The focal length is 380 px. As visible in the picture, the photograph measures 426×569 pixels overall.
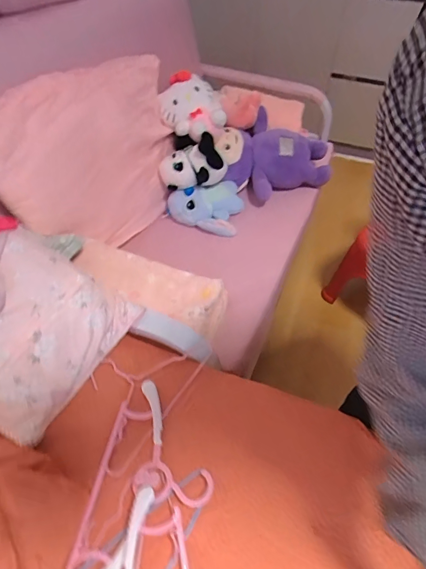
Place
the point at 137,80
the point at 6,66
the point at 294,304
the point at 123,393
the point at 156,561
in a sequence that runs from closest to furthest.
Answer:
the point at 156,561 → the point at 123,393 → the point at 6,66 → the point at 137,80 → the point at 294,304

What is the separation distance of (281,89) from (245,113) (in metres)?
0.375

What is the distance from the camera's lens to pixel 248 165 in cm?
128.0

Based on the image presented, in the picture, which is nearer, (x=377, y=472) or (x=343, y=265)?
(x=377, y=472)

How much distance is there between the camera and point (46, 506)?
0.498m

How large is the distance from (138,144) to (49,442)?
2.810 ft

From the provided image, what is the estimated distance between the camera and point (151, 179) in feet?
3.980

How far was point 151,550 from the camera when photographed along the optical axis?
513mm

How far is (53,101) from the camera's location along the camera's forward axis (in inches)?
35.31

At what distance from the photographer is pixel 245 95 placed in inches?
50.56

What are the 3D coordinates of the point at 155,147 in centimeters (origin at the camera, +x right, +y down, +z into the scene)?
(-17.9, -42.7, 120.8)

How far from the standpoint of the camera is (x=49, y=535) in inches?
18.96

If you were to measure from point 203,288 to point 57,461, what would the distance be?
1.661ft

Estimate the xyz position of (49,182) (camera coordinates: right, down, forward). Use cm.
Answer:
(-38.7, -24.1, 92.6)

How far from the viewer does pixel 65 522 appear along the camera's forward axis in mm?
517

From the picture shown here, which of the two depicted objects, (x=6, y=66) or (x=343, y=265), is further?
(x=343, y=265)

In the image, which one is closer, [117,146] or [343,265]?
[117,146]

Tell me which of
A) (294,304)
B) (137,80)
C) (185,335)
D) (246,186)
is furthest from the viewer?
(294,304)

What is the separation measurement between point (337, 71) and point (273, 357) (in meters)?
1.384

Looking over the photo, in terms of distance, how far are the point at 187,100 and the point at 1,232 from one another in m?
0.732

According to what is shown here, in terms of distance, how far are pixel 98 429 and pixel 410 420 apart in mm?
492

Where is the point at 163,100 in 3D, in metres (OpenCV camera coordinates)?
(-0.152, -0.575, 1.216)

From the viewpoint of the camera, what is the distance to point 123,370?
70.2 centimetres
